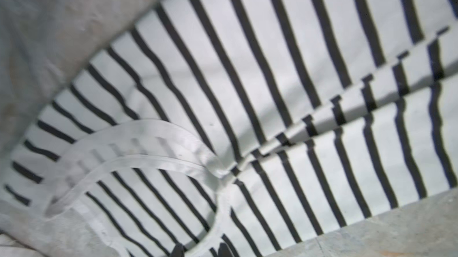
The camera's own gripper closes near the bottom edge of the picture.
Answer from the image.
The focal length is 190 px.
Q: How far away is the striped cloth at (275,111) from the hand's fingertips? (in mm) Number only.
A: 96
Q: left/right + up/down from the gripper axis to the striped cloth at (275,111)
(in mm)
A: 54 to the right, 45 up
